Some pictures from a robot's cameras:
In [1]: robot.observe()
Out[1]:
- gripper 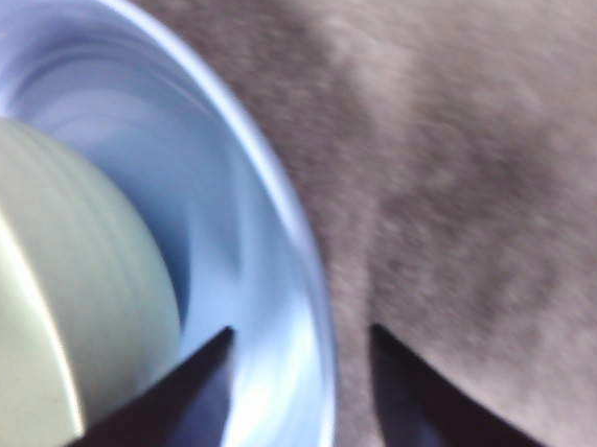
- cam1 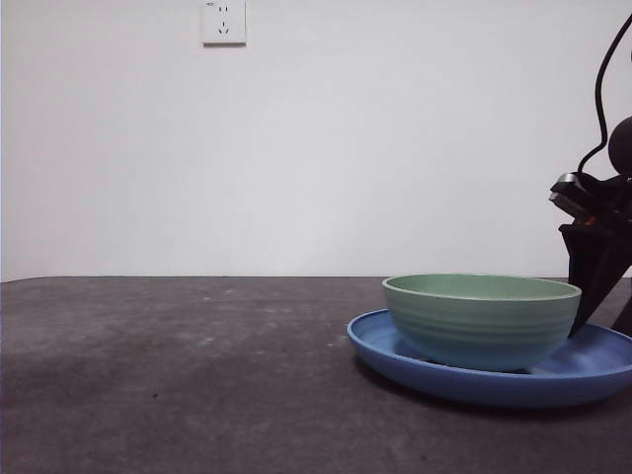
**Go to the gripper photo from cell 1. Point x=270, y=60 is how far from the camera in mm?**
The depth is 124 mm.

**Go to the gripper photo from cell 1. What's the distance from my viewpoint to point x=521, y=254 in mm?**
Close to 105 mm.

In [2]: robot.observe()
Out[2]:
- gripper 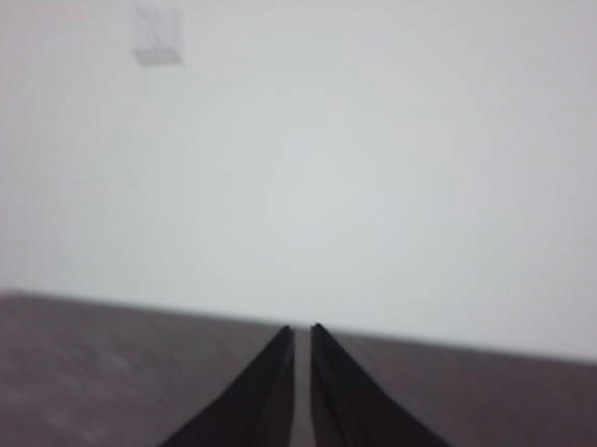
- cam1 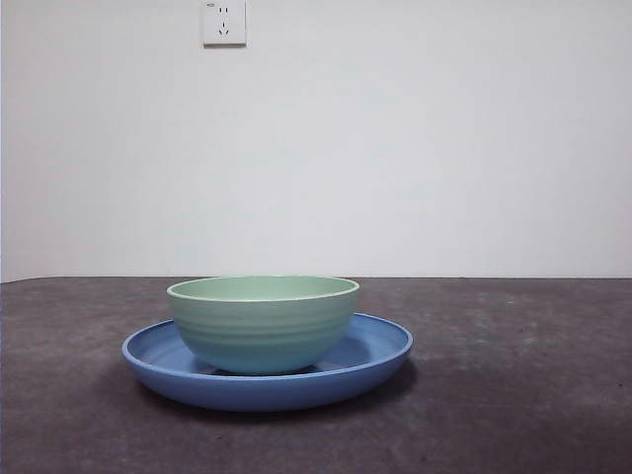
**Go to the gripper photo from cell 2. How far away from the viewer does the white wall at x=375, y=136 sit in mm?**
Depth: 708 mm.

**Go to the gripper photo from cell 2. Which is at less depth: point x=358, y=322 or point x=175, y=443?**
That would be point x=175, y=443.

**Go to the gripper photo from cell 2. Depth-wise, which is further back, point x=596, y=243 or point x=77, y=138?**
The more distant is point x=77, y=138.

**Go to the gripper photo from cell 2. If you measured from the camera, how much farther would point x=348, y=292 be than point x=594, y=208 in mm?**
By about 123 mm.

